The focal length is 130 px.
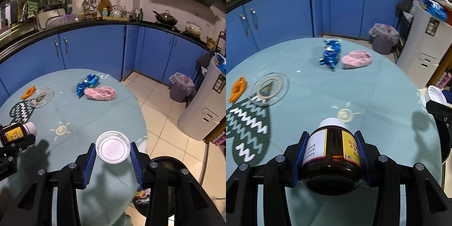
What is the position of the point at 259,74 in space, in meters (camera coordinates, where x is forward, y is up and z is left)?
(0.242, 0.087, 0.182)

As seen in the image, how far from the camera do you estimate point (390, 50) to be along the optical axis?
120.7cm

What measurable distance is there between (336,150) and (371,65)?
0.228 m

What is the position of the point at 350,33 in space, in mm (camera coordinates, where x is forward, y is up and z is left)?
(1308, 951, -156)

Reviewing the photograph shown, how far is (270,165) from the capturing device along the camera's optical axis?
6.6cm

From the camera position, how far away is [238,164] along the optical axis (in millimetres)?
146

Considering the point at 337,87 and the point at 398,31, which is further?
the point at 398,31

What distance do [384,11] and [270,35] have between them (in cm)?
118.6

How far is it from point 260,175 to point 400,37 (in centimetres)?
157.8

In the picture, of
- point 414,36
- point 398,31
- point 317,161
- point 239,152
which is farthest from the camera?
point 398,31

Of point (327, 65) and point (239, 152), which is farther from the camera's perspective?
point (327, 65)

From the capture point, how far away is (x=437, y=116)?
0.116 meters

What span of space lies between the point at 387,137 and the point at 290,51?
0.299m

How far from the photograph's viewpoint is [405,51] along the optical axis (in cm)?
84.2

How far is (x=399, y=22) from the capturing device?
102.0 cm

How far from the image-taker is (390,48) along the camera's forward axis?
3.879 feet

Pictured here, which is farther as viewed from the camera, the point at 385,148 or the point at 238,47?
the point at 238,47

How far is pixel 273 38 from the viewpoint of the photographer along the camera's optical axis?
0.517 meters

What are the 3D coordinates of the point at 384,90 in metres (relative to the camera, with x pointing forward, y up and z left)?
(0.224, 0.041, -0.085)

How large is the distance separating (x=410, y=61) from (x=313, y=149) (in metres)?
1.048

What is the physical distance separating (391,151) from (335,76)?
6.56 inches

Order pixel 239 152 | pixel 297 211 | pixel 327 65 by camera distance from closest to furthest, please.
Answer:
pixel 297 211
pixel 239 152
pixel 327 65

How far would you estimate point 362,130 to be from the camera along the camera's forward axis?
186 millimetres
